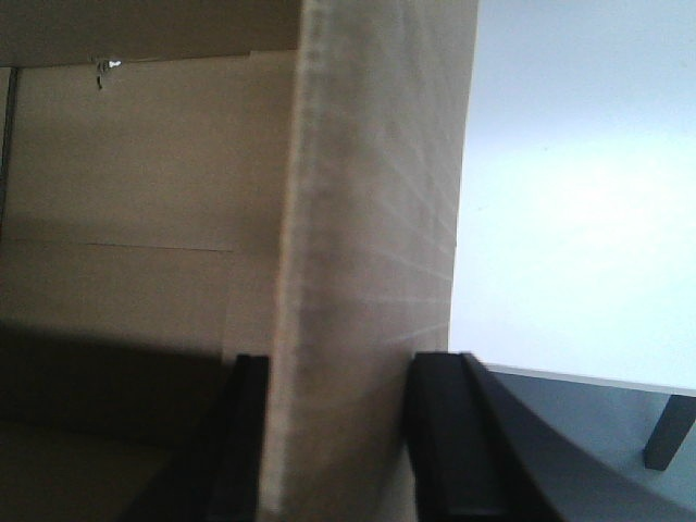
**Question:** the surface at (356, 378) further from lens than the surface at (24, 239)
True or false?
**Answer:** false

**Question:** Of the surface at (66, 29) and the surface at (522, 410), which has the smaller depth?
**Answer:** the surface at (522, 410)

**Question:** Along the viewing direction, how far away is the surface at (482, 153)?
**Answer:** 21.9 inches

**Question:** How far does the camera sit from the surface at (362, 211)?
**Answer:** 3.1 inches

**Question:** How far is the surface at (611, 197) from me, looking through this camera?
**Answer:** 19.7 inches

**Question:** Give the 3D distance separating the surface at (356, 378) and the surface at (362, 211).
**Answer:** 1.0 inches

